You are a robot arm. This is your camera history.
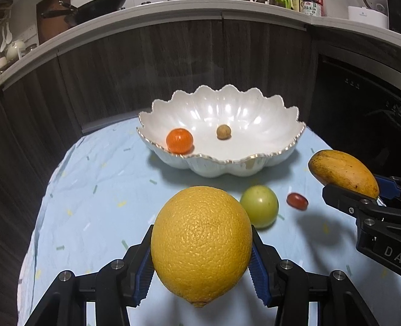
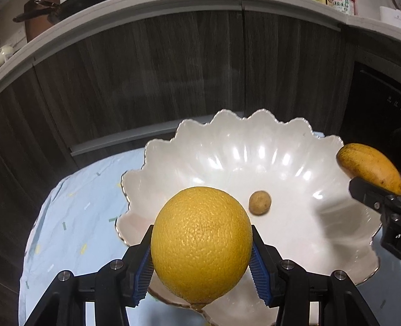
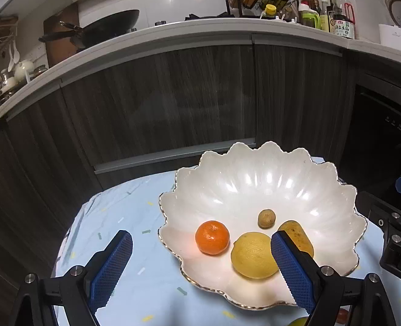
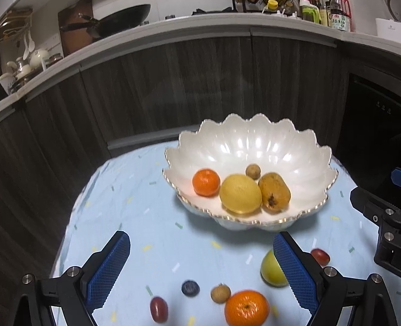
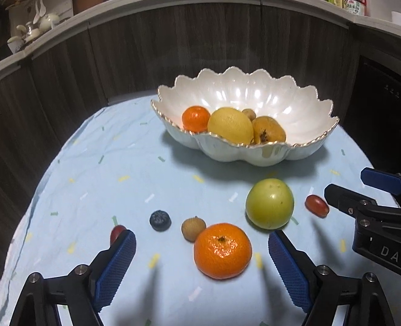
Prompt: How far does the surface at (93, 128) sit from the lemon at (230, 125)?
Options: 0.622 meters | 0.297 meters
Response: 0.297 meters

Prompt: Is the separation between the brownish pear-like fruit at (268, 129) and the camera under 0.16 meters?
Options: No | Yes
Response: No

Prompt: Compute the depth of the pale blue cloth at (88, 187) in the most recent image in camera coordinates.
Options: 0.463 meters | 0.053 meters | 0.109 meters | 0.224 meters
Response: 0.224 meters

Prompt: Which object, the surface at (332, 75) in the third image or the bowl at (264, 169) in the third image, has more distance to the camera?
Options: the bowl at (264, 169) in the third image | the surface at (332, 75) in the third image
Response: the surface at (332, 75) in the third image

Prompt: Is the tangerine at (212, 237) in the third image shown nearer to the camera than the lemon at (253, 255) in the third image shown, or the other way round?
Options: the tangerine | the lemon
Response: the lemon

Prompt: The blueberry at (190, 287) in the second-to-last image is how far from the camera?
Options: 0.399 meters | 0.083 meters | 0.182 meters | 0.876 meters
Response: 0.182 meters

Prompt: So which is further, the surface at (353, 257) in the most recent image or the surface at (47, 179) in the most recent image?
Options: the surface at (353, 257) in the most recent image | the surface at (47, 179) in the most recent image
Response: the surface at (47, 179) in the most recent image

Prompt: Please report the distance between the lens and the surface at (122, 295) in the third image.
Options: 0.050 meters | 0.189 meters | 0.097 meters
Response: 0.189 meters

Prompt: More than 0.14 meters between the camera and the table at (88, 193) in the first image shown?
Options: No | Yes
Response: Yes

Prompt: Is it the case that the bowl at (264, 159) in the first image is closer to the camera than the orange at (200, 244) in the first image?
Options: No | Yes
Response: No

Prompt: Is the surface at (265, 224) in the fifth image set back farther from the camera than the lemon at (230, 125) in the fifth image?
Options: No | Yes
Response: No

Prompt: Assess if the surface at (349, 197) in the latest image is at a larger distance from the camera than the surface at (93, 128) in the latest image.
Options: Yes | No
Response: No

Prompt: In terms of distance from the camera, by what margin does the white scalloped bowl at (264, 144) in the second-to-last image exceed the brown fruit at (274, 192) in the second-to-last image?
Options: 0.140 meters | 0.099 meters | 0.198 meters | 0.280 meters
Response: 0.140 meters

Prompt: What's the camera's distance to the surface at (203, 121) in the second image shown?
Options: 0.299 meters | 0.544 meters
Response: 0.544 meters

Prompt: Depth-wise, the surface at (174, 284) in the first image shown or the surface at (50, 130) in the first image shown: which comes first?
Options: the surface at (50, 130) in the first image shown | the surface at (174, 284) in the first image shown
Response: the surface at (174, 284) in the first image shown

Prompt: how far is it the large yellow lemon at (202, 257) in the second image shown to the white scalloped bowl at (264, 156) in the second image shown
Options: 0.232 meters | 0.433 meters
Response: 0.232 meters

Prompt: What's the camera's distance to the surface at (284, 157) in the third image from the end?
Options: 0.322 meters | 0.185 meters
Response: 0.322 meters

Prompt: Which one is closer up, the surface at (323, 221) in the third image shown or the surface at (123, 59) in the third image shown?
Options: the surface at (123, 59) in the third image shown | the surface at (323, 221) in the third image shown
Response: the surface at (323, 221) in the third image shown

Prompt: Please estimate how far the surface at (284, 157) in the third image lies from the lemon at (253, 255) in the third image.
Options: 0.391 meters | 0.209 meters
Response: 0.209 meters

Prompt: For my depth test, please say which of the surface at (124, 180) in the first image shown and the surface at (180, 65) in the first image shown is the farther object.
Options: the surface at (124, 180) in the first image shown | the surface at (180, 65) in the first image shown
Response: the surface at (180, 65) in the first image shown

